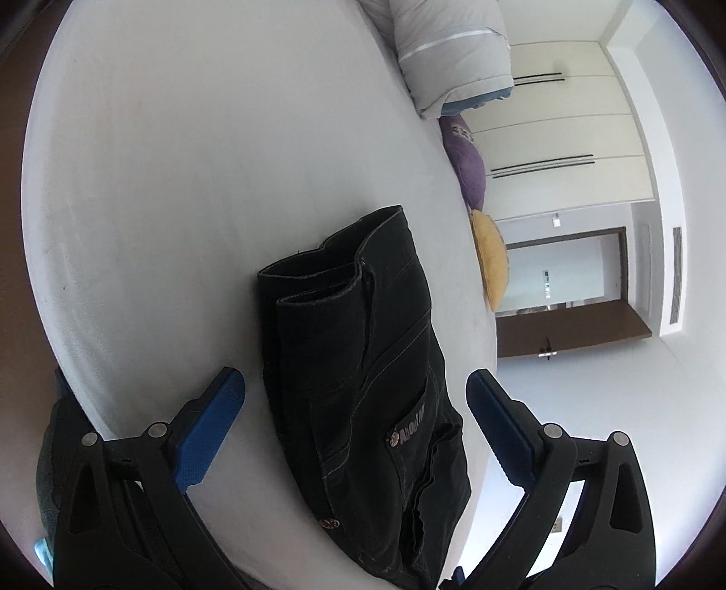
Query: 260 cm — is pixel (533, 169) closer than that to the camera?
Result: yes
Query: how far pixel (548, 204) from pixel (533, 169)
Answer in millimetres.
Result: around 331 mm
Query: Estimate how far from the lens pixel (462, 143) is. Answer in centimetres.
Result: around 81.2 cm
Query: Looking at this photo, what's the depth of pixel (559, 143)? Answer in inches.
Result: around 64.4 in
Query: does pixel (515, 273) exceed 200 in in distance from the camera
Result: no
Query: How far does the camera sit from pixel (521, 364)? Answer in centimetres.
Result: around 226.5 cm
